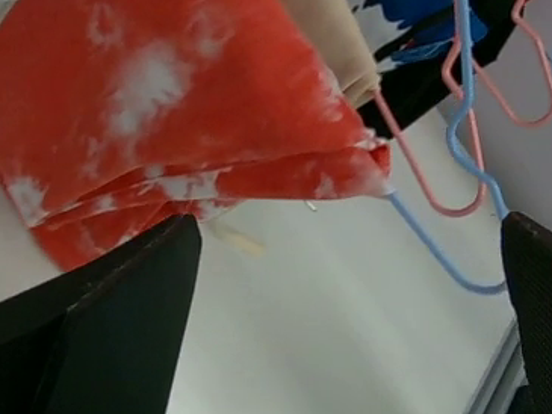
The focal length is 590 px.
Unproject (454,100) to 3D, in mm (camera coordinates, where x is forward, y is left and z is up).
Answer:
(822, -257, 153)

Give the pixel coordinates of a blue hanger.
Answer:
[466,70]

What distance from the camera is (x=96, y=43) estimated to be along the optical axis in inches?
12.14

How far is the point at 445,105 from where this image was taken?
0.805 metres

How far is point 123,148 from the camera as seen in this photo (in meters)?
0.312

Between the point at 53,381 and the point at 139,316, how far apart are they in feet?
0.100

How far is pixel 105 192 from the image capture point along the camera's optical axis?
0.351 meters

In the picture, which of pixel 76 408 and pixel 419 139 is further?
pixel 419 139

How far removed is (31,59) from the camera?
0.344 m

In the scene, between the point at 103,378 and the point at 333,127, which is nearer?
the point at 103,378

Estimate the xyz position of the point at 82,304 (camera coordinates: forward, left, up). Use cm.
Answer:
(9.5, 2.9, -1.5)

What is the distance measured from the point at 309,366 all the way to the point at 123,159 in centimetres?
31.0

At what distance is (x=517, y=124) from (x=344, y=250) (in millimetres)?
317

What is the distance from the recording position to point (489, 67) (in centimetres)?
73.9

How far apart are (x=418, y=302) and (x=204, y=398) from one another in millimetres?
270

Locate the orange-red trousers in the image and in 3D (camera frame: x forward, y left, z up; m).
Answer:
[136,91], at (0.297, 0.068, 0.058)

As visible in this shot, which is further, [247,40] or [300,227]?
[300,227]

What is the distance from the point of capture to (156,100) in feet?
0.953

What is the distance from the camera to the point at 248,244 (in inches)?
21.66
